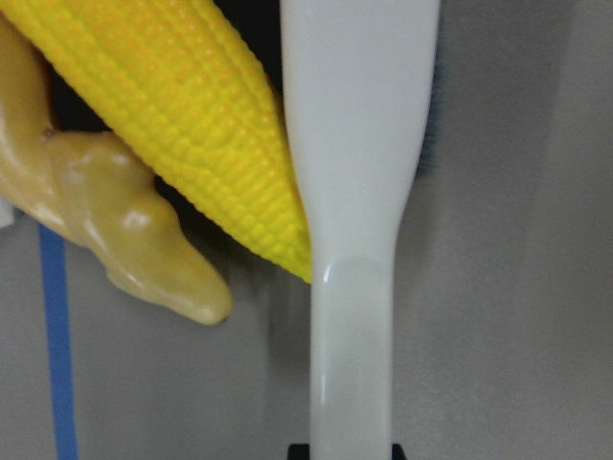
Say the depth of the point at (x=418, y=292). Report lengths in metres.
0.176 metres
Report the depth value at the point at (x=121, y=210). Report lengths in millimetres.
134 millimetres
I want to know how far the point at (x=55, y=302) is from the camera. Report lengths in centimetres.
18.4 centimetres
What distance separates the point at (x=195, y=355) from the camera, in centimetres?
18.8 centimetres
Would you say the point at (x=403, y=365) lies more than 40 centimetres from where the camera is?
No
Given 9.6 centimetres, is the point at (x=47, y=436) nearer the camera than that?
No
